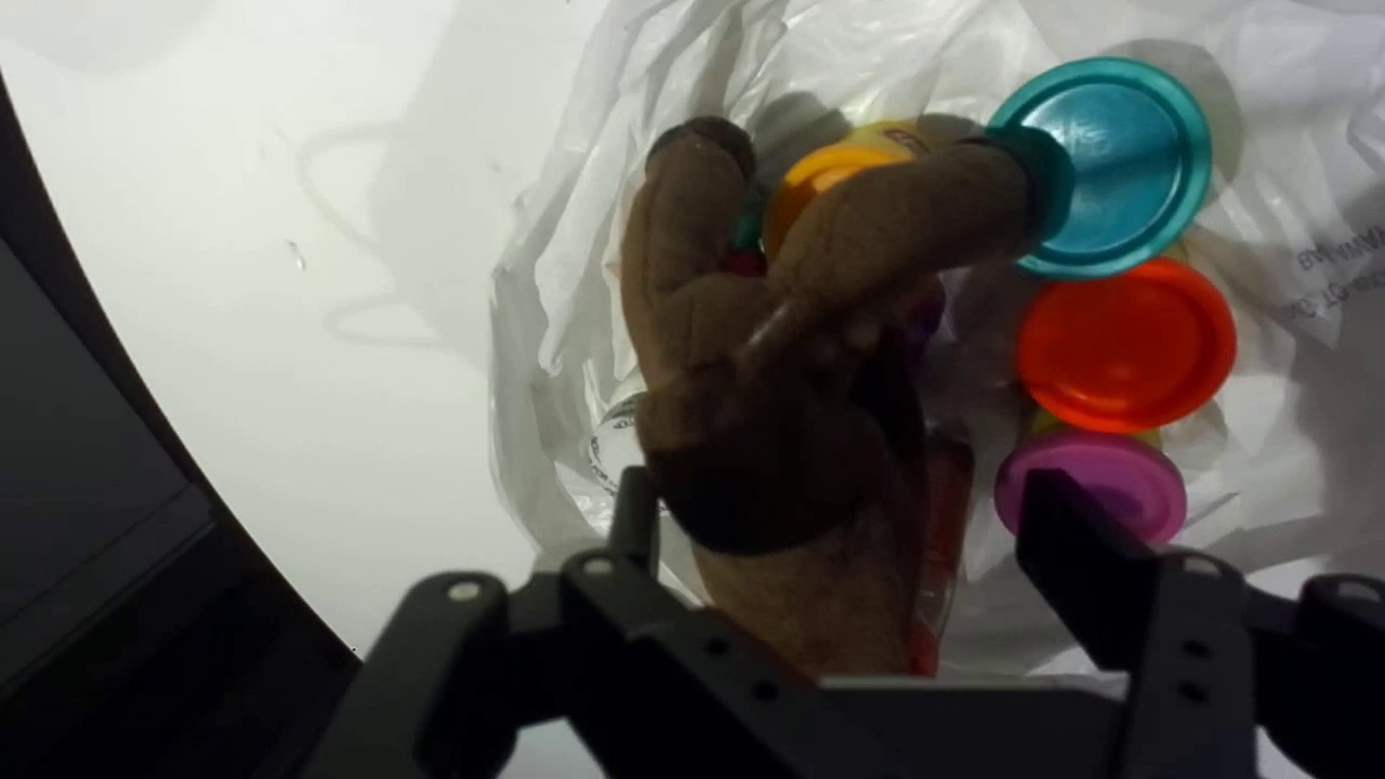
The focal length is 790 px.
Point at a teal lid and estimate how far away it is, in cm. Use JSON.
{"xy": [1108, 106], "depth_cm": 18.0}
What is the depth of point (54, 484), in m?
1.86
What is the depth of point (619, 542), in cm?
12.8
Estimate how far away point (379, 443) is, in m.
0.45
